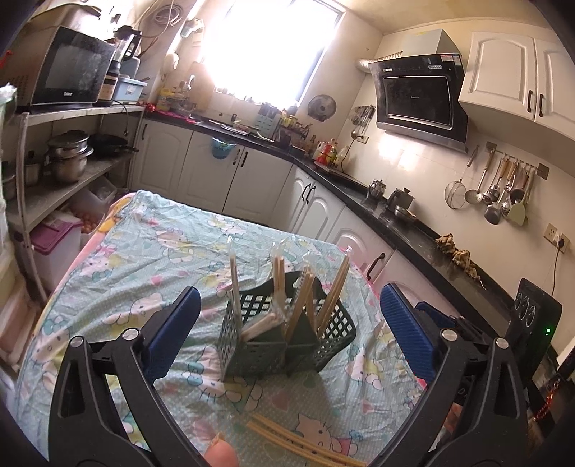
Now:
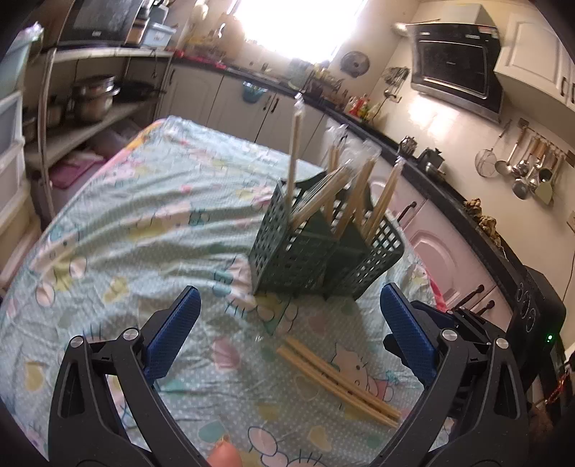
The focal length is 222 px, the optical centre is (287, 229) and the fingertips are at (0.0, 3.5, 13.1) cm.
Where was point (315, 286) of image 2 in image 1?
[278, 366]
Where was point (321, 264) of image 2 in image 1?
[277, 356]
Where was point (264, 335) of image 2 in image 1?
[234, 413]
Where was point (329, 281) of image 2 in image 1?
[290, 362]
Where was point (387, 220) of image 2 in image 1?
[340, 304]
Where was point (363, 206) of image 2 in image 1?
[314, 298]
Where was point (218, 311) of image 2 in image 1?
[194, 398]
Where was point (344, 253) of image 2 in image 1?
[296, 348]
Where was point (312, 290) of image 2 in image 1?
[275, 371]
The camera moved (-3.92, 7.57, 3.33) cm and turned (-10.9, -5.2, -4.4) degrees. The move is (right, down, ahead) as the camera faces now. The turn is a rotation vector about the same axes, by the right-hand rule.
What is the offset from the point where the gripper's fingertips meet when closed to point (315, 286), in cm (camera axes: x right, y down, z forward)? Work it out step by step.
Match in image 1: (278, 366)
Lens distortion: too large to triangulate
Depth by eye: about 28.2 cm
Right of the camera: about 3.7 cm
Down from the camera: about 7.4 cm
From the fingertips = (right, down, depth) - fingertips = (3.7, 7.4, 28.2) - (0.0, 3.5, 13.1) = (3.7, 3.9, 15.1) cm
Between the fingers? no
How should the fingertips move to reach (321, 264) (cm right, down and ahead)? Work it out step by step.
Match in image 1: (277, 356)
Lens distortion: too large to triangulate
Depth by eye: about 24.9 cm
Right of the camera: about 4.0 cm
Down from the camera: about 4.0 cm
From the fingertips = (right, down, depth) - fingertips = (4.0, 4.0, 24.9) - (0.0, 3.5, 13.1) = (4.0, 0.5, 11.8) cm
Between the fingers? no
